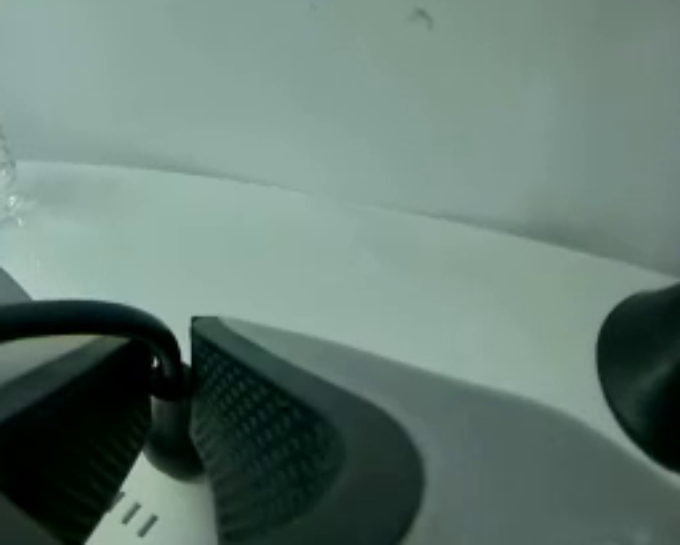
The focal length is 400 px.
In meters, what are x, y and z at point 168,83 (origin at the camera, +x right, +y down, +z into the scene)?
(-0.121, -0.136, 0.255)

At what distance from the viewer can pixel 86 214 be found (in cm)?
25.7

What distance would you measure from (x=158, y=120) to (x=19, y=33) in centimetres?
19.0

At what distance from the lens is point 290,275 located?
0.23 metres

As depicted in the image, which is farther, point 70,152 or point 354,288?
point 70,152

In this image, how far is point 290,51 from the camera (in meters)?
0.22

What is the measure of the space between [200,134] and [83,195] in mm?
110

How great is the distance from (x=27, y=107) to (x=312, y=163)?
323 millimetres

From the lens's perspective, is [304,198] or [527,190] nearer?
[527,190]

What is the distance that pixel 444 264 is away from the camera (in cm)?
24.2

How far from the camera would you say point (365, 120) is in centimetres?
24.1

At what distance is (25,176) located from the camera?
28.7cm

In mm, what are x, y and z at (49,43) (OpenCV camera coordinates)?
(-255, -195, 254)

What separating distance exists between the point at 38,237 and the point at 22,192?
0.08 meters

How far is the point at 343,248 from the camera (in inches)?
9.79

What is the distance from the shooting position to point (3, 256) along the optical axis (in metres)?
0.21

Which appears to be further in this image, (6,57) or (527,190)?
(6,57)

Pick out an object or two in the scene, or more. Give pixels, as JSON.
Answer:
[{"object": "black plug", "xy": [163, 432]}]
